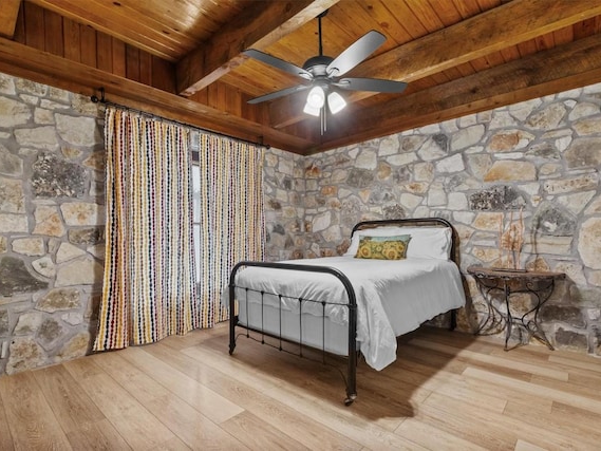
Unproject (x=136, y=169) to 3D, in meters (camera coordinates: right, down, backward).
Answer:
(-1.45, -0.50, -2.83)

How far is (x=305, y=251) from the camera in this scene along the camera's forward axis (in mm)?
4503

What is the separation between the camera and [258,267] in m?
2.49

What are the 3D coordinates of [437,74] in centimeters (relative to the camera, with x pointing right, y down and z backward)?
(130, -143, -296)

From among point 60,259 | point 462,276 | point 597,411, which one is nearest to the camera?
point 597,411

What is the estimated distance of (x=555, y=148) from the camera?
104 inches

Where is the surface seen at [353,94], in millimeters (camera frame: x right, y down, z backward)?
(509, -1255, -3016)

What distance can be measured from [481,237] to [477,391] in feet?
5.12

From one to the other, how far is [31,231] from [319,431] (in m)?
2.43

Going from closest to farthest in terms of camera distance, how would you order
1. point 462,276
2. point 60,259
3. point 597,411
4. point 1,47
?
point 597,411, point 1,47, point 60,259, point 462,276

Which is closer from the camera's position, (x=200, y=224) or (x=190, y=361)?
(x=190, y=361)

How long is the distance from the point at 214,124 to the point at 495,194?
3.00 m

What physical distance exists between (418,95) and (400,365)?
2671mm

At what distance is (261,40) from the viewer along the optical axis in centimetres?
204

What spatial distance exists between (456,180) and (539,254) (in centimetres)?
98

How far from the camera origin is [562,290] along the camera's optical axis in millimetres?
2595

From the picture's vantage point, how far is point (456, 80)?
3.05 m

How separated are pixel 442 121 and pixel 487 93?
0.49m

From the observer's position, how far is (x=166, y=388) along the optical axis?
80.7 inches

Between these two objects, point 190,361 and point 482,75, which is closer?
point 190,361

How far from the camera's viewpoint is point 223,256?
3.53 m

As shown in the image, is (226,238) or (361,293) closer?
(361,293)

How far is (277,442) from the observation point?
1509 millimetres
